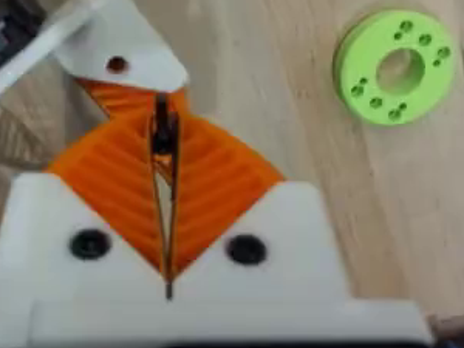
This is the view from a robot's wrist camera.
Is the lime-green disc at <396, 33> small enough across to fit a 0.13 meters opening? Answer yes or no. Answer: Yes
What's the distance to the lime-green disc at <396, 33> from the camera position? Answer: Approx. 0.415 meters
